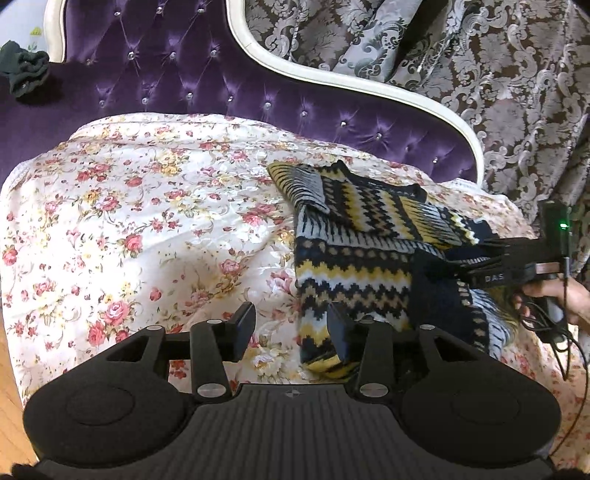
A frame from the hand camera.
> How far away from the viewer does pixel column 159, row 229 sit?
Approx. 0.262 meters
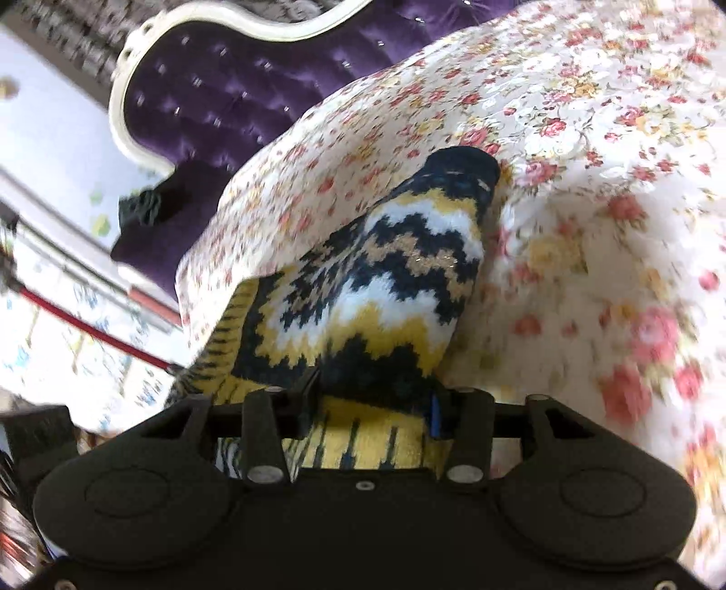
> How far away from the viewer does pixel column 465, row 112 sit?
Approx. 0.277 meters
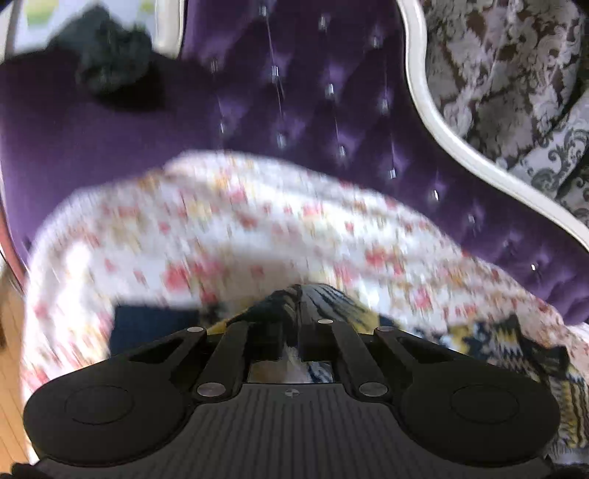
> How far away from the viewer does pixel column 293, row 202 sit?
Approx. 0.328 meters
